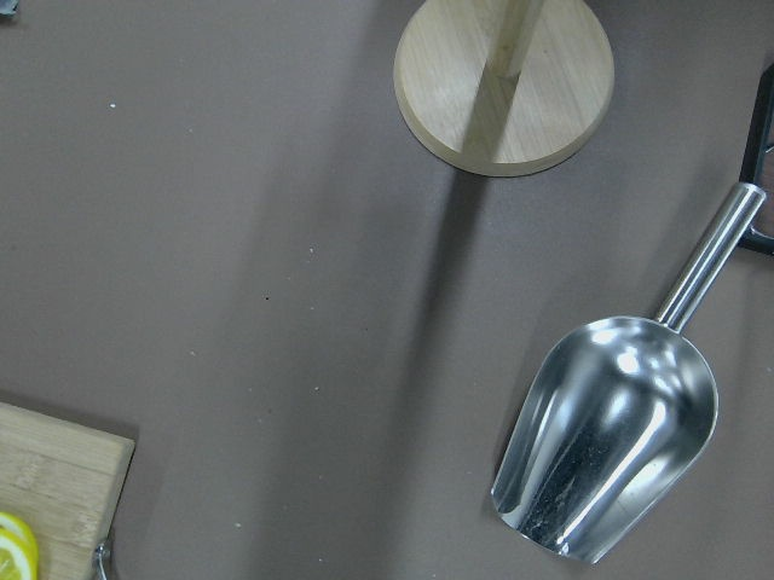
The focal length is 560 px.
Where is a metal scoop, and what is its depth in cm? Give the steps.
Pixel: (619, 411)
Edges: (596, 321), (712, 428)
Apparent size = sqrt((712 - 596)**2 + (428 - 321)**2) = 158 px
Physical size ~ 8.4 cm
Depth = focal length * physical size / apparent size = 560 * 8.4 / 158 = 29.8 cm
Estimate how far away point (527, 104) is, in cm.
37.6
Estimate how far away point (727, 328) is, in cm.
35.6
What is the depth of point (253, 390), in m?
0.364
